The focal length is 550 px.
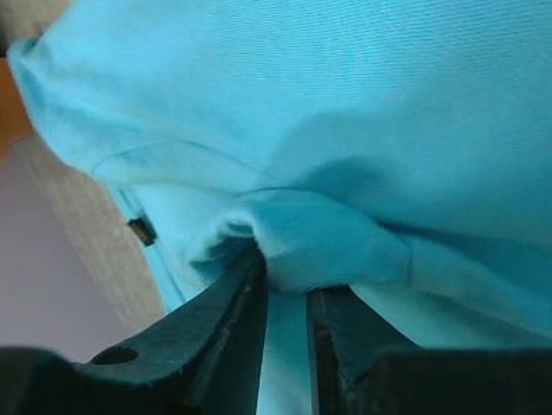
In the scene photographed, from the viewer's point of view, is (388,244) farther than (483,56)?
Yes

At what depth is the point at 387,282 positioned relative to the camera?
12.2cm

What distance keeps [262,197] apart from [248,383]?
0.175 feet

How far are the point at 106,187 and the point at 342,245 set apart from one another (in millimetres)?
243

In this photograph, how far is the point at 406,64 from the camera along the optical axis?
0.099m

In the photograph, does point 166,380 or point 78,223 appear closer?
point 166,380

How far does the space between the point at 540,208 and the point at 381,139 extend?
36 mm

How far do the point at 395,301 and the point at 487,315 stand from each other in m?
0.024

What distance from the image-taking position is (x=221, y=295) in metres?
0.106

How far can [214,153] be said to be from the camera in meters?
0.172

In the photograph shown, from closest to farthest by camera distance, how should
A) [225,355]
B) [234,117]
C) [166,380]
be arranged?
[166,380]
[225,355]
[234,117]

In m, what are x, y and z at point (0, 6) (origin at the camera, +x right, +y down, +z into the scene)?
(-0.156, -0.114, 0.313)

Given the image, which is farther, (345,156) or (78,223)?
(78,223)

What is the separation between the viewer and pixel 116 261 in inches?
16.82

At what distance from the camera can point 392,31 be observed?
98 mm

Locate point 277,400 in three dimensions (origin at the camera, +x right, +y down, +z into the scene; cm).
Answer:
(0.1, 9.6, 27.7)

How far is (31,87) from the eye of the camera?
263 millimetres

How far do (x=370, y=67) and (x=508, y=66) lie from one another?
30 mm

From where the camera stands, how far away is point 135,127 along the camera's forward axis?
0.209m

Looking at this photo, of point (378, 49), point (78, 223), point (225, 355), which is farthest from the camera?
point (78, 223)

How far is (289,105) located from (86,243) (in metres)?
0.394

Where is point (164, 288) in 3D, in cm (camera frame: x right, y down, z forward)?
(-6.5, 4.8, 32.7)

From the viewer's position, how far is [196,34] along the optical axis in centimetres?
14.6
